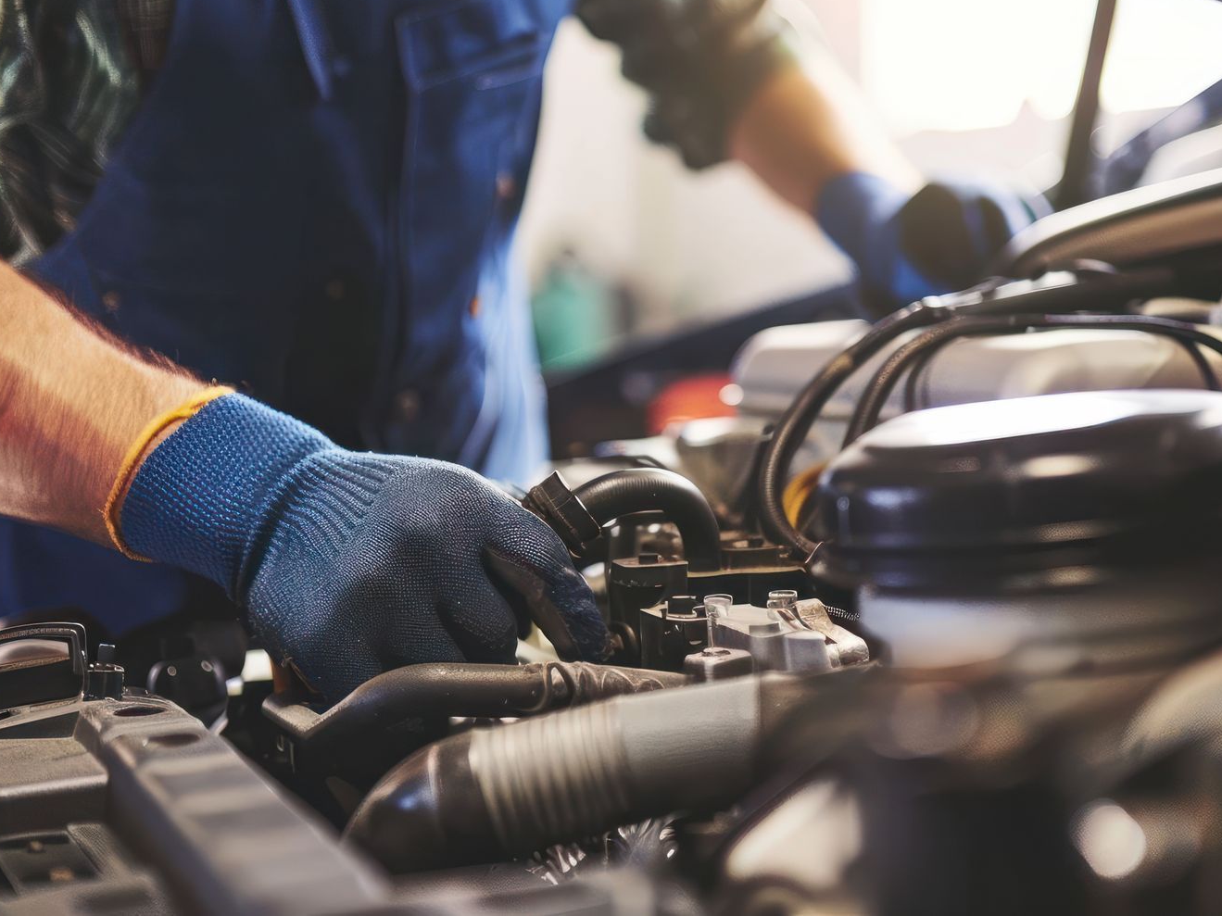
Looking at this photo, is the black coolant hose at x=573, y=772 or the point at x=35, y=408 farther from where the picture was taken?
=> the point at x=35, y=408
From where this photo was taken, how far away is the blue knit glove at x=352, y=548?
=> approx. 68.7 cm
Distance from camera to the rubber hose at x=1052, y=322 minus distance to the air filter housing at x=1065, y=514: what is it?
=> approx. 33.7 cm
